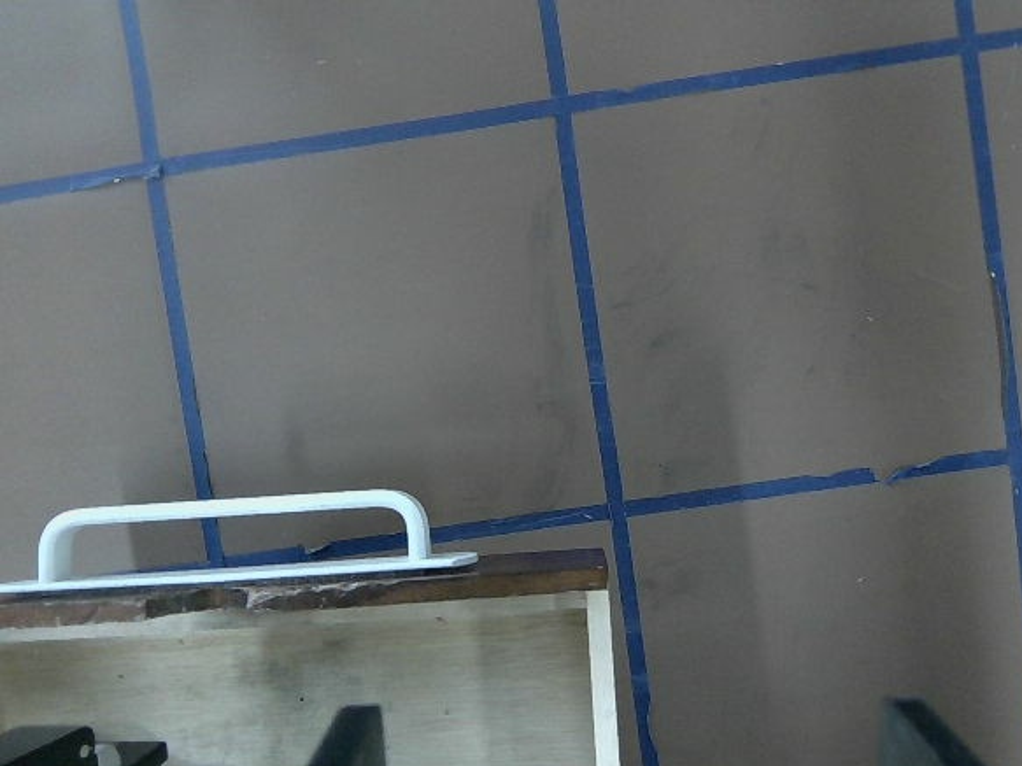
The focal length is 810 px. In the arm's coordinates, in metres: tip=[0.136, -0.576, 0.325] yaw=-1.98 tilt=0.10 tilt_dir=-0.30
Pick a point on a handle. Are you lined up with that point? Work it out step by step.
Handle: pixel (56, 542)
Going straight down, the gripper lands at: (604, 572)
Error right in the image: about -0.234 m
Error up in the image: about 0.010 m
Image right, in the arm's axes = (cos(yaw), sin(yaw)) = (cos(-1.98), sin(-1.98)) = (-0.398, -0.917)
Image up, in the arm's axes = (-sin(yaw), cos(yaw)) = (0.917, -0.398)
Move = error right * image right + error up * image up = -0.234 * (-0.398, -0.917) + 0.010 * (0.917, -0.398) = (0.102, 0.211) m
Goal = tip + move = (0.136, -0.576) + (0.102, 0.211) = (0.238, -0.365) m
Length of the move = sqrt(0.102^2 + 0.211^2) = 0.234 m
Lined up (within 0.02 m)? 0.234 >= 0.02, so no
